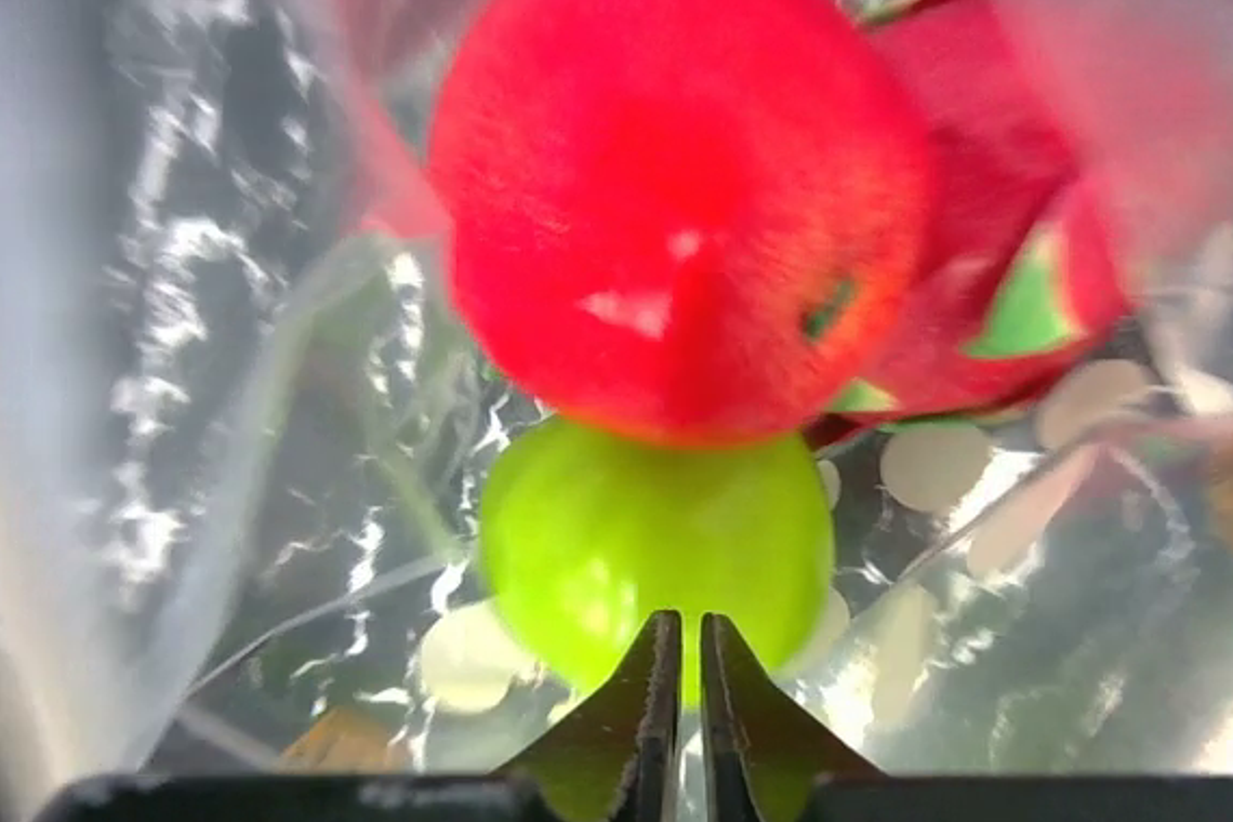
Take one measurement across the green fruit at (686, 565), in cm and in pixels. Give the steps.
Physical size ~ 7.8 cm
Opposite edges: (479, 550), (829, 576)
Size in the image = sqrt((829 - 479)**2 + (576 - 550)**2) = 351 px
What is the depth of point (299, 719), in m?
0.33
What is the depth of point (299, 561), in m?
0.31
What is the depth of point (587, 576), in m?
0.17
